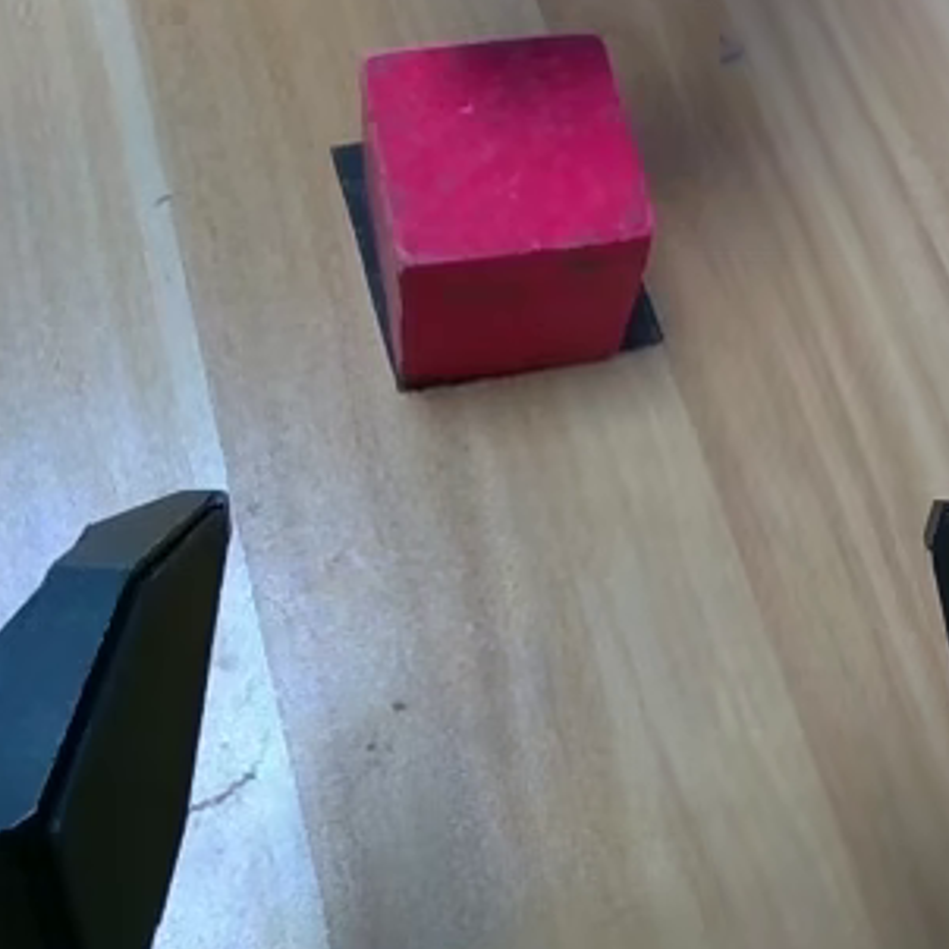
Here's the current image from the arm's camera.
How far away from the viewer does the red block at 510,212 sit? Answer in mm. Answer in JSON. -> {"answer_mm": 187}
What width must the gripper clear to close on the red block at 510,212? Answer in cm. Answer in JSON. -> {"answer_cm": 4.1}
